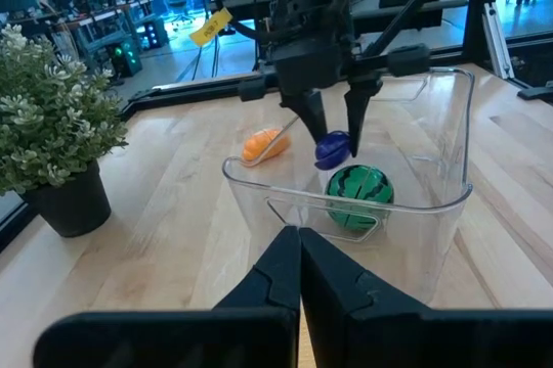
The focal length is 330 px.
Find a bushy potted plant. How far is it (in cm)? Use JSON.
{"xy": [33, 124], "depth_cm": 28.2}
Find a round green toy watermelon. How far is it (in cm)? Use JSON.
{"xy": [360, 183], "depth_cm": 30.4}
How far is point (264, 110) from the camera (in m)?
0.631
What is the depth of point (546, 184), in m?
0.336
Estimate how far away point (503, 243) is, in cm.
28.4
